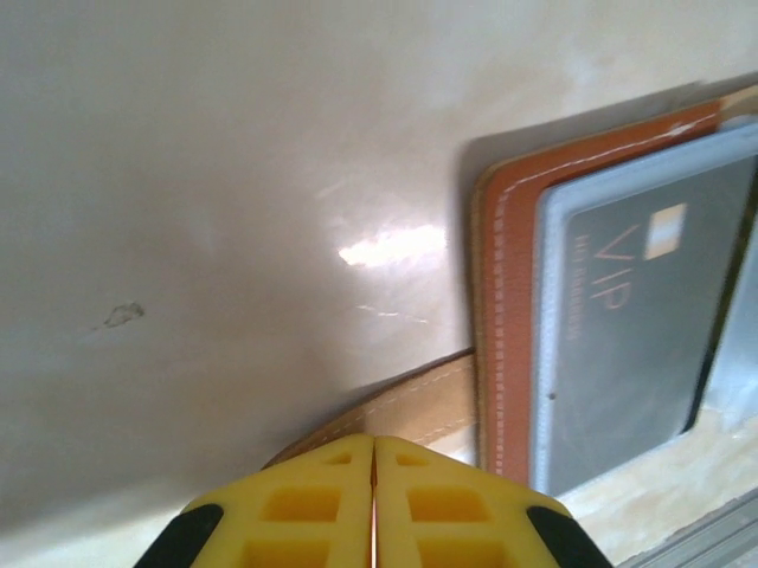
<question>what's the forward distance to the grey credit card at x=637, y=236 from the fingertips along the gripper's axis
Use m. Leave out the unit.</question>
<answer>0.021</answer>
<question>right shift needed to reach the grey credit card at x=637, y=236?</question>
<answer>Yes</answer>
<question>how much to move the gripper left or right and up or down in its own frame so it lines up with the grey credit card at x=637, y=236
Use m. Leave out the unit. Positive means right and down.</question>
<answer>(0.053, -0.040)</answer>
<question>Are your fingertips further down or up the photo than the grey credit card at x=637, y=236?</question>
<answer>Down</answer>
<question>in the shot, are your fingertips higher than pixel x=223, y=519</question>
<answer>Yes</answer>
